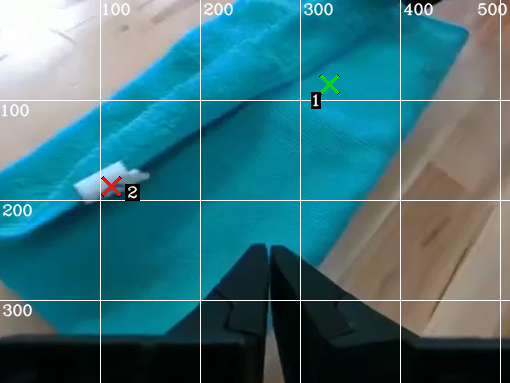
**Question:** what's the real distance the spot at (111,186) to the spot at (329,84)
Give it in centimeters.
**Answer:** Best guess: 13.9cm.

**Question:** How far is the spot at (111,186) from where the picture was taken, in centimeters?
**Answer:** The depth is 15.8cm.

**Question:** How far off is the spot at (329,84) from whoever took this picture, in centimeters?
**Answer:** Roughly 22.2cm.

